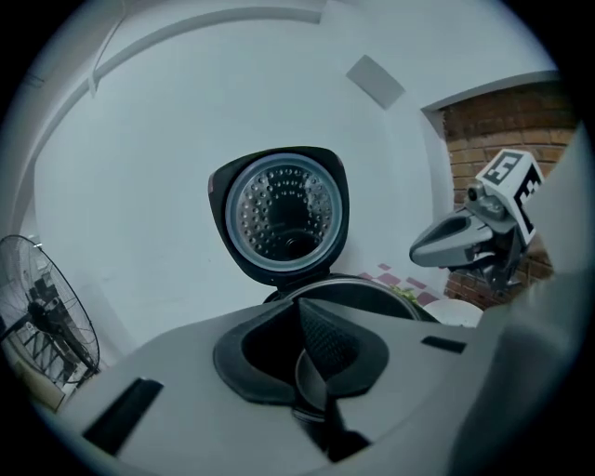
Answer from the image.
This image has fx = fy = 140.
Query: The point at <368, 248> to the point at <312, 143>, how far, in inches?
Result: 18.5
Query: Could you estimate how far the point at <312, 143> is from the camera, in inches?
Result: 16.8
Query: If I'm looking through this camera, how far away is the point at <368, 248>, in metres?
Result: 0.562
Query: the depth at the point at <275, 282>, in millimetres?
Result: 285
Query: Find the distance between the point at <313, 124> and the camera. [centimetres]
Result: 41.3
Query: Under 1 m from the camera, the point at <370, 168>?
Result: Yes.
